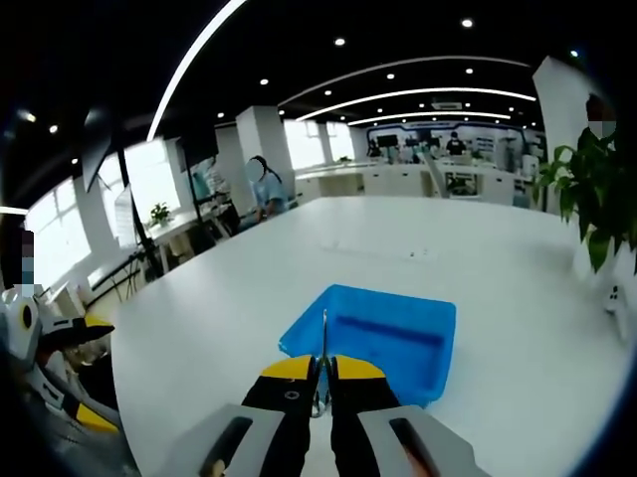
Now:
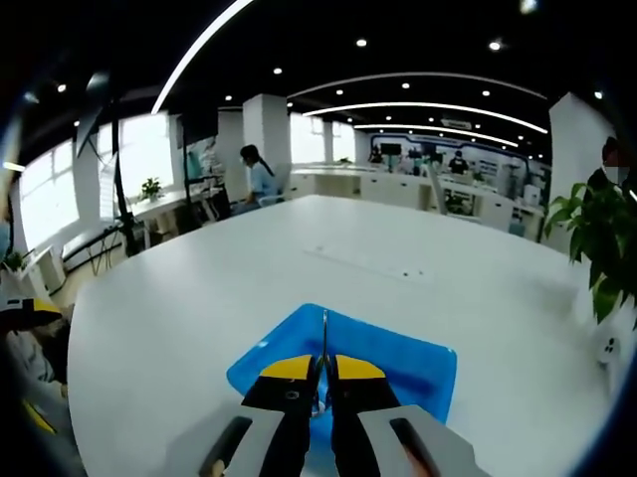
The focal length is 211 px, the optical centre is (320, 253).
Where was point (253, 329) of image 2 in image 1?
[289, 316]
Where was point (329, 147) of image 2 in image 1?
[327, 148]
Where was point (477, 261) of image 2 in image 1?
[477, 236]
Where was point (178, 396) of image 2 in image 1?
[231, 379]
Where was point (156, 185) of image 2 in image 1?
[165, 210]
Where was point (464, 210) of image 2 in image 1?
[467, 190]
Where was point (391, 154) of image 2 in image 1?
[389, 146]
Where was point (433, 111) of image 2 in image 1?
[422, 97]
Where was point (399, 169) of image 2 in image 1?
[399, 159]
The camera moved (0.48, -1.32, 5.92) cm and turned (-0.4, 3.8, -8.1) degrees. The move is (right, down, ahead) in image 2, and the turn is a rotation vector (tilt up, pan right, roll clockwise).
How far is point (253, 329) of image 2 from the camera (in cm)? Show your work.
Match in image 1: (289, 316)
Lens distortion: too large to triangulate
Depth by eye ≈ 25.6 cm
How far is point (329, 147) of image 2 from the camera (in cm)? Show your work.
Match in image 1: (327, 148)
Lens distortion: too large to triangulate
Depth by eye ≈ 539.3 cm
